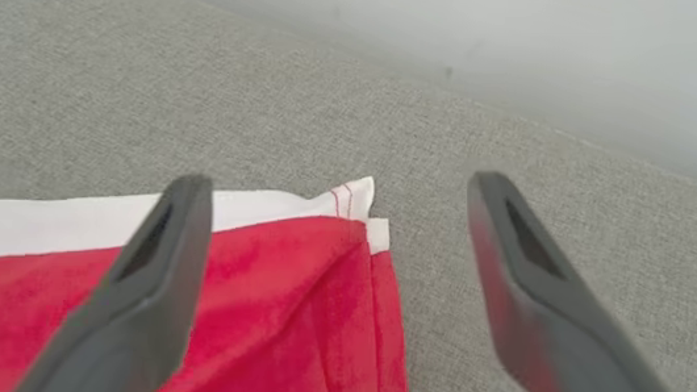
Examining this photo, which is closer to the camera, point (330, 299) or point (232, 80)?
point (330, 299)

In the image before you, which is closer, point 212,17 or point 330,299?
point 330,299

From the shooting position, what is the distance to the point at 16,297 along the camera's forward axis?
20.9 cm

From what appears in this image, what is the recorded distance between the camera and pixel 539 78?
0.394m

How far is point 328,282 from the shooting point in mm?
222

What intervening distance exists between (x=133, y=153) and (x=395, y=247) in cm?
11.5

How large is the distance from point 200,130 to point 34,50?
0.324ft

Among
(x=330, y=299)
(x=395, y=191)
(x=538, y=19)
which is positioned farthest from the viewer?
(x=538, y=19)

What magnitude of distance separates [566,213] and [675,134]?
0.166m

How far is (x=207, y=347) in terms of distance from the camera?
198 mm

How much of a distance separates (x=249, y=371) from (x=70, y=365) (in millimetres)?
134

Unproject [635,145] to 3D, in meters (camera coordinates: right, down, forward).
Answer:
(0.181, -0.032, 0.401)

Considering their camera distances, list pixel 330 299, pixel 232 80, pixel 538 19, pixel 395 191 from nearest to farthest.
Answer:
1. pixel 330 299
2. pixel 395 191
3. pixel 232 80
4. pixel 538 19

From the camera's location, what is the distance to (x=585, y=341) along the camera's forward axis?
0.252ft

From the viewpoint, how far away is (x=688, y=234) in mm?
265

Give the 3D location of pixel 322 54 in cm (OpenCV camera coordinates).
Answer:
(-1.3, -7.1, 31.7)

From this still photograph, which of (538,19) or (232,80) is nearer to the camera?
(232,80)

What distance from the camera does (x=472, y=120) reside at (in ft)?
0.969

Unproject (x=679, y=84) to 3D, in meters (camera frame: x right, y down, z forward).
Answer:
(0.186, -0.062, 0.354)

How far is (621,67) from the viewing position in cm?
36.2

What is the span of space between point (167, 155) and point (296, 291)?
0.096 meters

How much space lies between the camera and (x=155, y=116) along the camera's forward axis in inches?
11.11

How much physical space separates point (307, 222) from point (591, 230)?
0.387 ft
